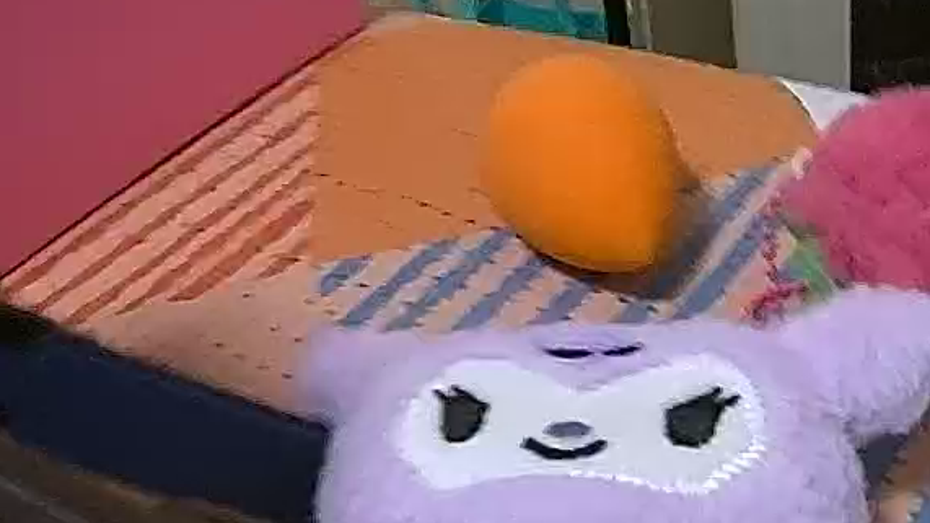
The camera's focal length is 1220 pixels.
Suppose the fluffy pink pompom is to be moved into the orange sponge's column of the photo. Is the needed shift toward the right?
no
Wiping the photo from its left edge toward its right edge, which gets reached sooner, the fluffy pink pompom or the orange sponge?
the orange sponge
